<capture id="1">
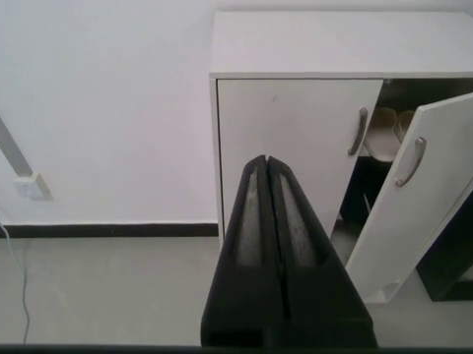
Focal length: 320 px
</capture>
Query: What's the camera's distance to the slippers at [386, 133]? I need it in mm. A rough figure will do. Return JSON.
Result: {"result_mm": 610}
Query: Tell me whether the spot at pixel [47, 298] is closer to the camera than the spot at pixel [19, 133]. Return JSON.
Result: {"result": false}
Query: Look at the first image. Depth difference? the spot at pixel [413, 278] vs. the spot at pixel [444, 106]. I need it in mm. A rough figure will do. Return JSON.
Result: {"result_mm": 572}
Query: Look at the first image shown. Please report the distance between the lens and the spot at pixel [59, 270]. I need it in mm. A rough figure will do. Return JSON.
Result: {"result_mm": 973}
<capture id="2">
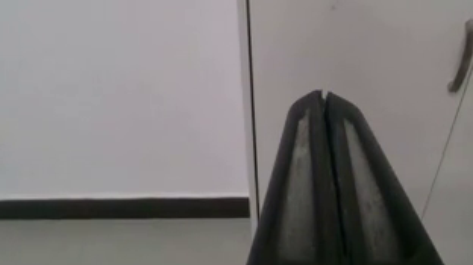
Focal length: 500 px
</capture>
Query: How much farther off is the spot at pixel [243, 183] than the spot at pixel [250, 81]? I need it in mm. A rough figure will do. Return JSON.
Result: {"result_mm": 511}
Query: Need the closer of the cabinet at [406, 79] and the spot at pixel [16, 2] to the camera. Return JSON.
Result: {"result": "cabinet at [406, 79]"}
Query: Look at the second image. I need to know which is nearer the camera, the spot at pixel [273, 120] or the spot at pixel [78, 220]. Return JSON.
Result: {"result": "spot at pixel [273, 120]"}
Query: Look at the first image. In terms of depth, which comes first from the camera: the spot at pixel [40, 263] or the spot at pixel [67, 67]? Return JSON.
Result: {"result": "spot at pixel [67, 67]"}
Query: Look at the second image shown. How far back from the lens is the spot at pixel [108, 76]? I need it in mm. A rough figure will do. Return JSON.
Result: {"result_mm": 815}
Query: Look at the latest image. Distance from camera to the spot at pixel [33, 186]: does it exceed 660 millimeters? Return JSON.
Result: {"result": true}
